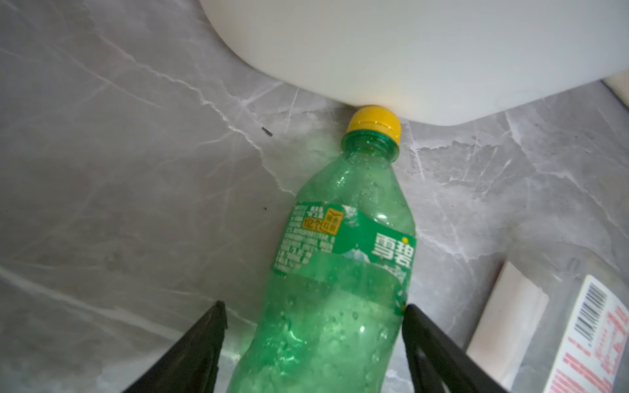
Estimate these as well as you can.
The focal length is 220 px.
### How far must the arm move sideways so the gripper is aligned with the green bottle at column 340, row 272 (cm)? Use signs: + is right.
1.0

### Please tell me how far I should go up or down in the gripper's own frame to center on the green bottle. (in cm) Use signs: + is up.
2.9

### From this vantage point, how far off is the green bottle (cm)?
7.9

